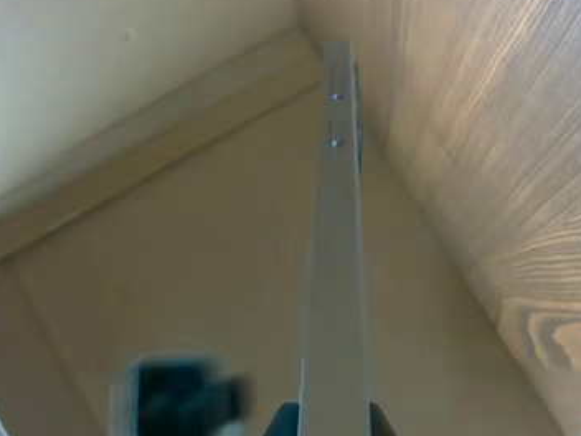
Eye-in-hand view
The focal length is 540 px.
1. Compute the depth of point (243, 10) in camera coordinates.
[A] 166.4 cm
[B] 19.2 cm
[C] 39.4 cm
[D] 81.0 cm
D
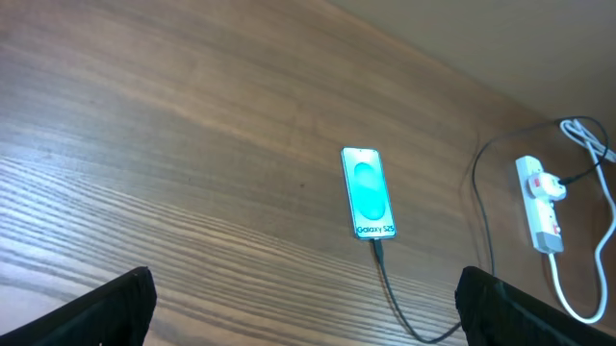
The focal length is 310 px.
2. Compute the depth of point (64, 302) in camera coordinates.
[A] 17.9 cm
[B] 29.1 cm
B
